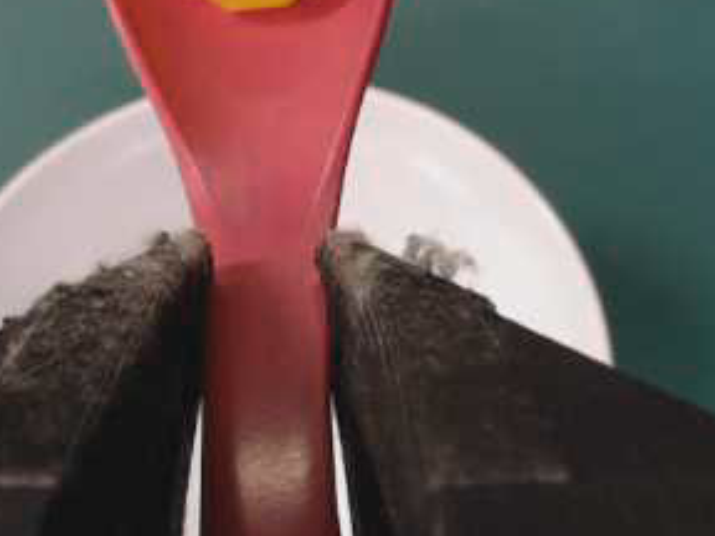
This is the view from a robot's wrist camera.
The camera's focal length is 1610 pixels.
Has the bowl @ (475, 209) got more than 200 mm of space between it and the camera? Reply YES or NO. YES
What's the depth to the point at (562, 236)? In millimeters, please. roughly 361 mm
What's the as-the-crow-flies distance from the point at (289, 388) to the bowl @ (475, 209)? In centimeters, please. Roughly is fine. roughly 23 cm
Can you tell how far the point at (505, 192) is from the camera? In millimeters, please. roughly 372 mm
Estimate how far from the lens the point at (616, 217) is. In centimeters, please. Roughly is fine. roughly 44 cm
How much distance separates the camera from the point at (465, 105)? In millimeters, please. roughly 466 mm
